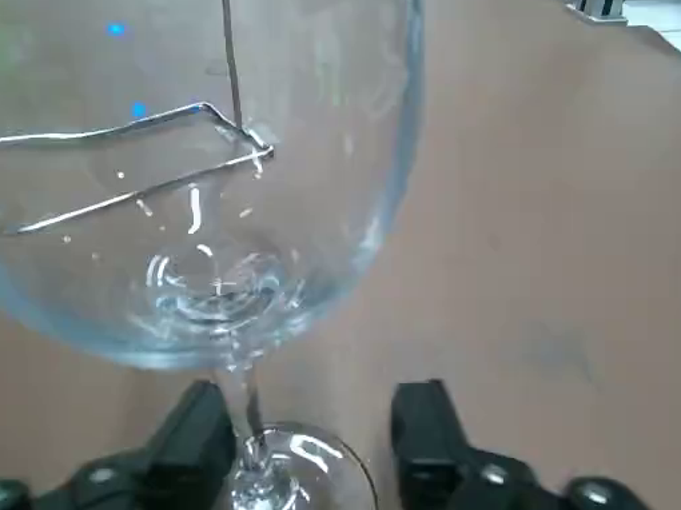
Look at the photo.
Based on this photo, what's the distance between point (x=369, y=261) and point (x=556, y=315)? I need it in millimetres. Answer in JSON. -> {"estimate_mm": 92}
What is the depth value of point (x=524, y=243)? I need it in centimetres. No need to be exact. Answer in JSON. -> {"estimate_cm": 28}
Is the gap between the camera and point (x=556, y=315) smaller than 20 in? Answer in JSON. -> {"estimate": true}
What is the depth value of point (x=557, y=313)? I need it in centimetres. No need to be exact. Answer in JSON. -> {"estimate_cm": 24}
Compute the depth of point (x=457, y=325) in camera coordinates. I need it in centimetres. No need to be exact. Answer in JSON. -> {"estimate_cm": 23}
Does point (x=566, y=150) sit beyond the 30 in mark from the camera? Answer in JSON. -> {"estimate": false}
